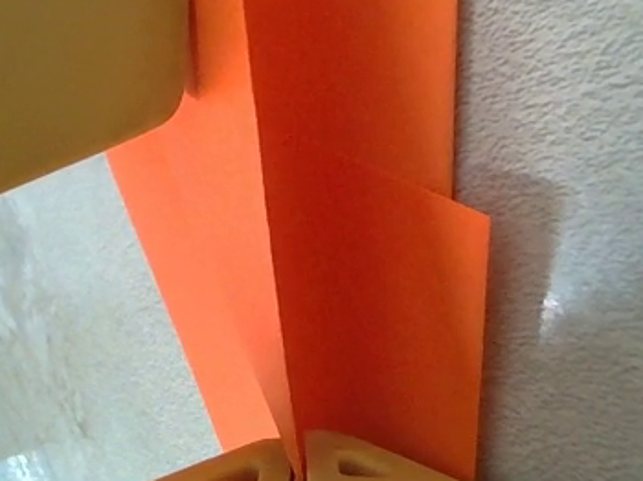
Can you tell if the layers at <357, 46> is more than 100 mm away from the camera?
no
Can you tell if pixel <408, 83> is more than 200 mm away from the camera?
no
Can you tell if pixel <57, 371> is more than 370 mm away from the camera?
no
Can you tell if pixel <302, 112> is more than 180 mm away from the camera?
no
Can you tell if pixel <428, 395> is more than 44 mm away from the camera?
yes
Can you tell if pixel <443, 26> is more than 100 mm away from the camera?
no
